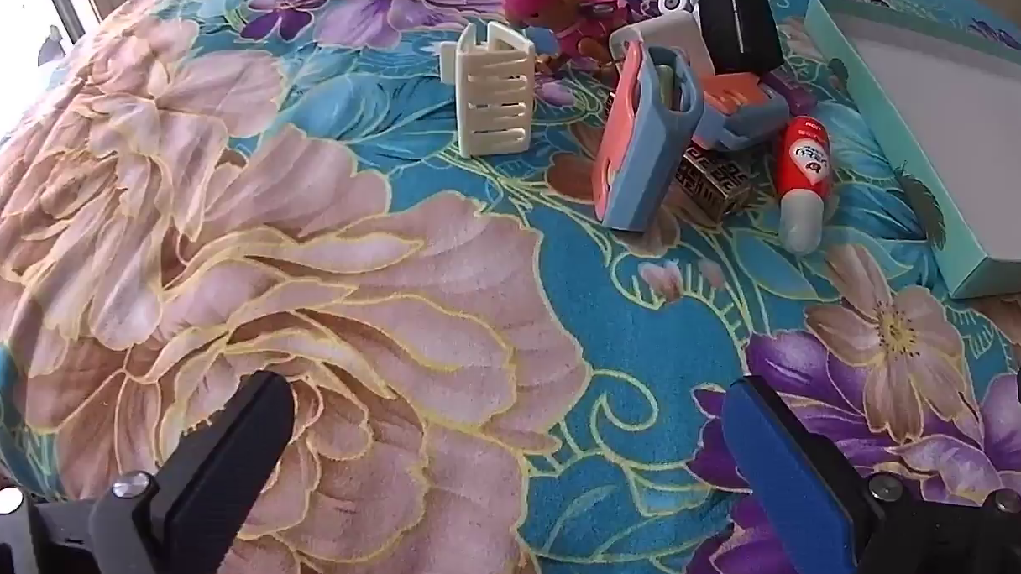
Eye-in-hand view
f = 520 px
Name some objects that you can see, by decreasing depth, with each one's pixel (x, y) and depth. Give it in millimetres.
- white plastic basket: [493, 80]; 196 mm
- red glue bottle: [803, 170]; 193 mm
- blue and orange stapler: [657, 111]; 150 mm

